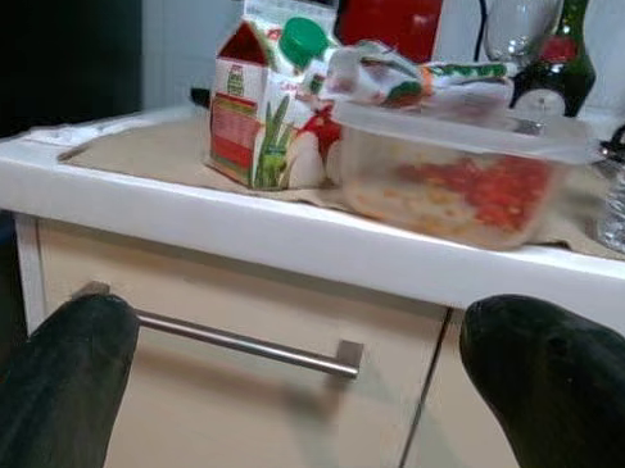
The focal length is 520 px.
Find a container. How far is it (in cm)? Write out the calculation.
Position in the image: (466, 177)
Edge pixels: (341, 170), (560, 183)
Size in pixels = √((560 - 341)² + (183 - 170)²) = 219 px
True size ≈ 10.5 cm
Depth = focal length × true size / size in pixels = 520 × 10.5 / 219 = 24.9 cm
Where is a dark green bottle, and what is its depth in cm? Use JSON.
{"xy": [555, 85], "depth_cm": 58.7}
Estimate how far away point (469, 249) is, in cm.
27.5
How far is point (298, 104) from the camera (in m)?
0.297
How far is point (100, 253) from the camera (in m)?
0.340
